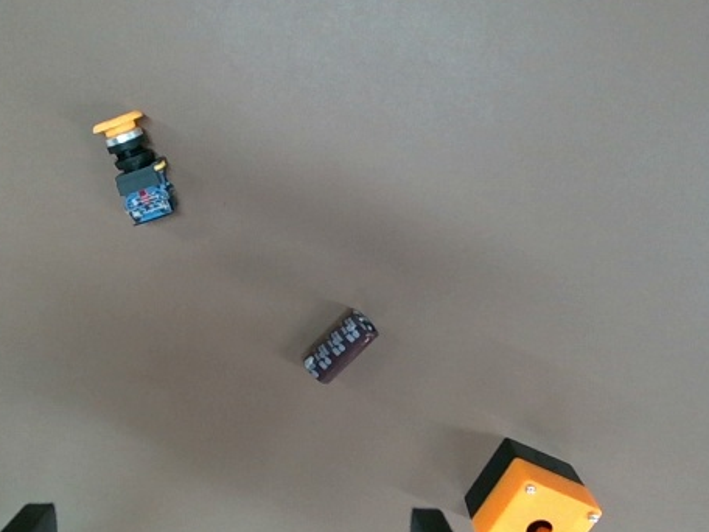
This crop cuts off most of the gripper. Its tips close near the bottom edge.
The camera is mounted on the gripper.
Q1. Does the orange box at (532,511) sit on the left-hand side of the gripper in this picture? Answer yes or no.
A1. No

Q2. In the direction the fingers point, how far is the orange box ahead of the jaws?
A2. Roughly 30.9 cm

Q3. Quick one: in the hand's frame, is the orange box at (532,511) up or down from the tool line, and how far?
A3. Down 14.6 cm

